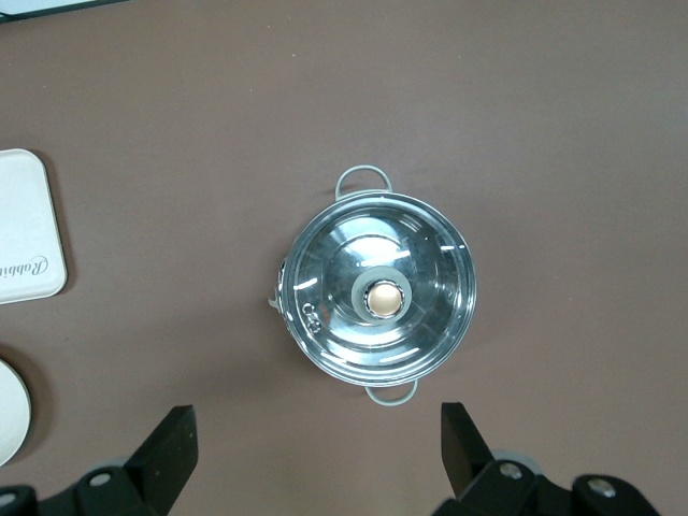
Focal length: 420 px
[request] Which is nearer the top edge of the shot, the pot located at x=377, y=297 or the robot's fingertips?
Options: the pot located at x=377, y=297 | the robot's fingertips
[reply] the pot located at x=377, y=297
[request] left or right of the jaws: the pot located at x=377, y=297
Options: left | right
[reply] right
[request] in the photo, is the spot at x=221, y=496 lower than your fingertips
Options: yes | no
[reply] yes
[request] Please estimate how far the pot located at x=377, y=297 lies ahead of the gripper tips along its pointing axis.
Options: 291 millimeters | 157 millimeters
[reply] 291 millimeters
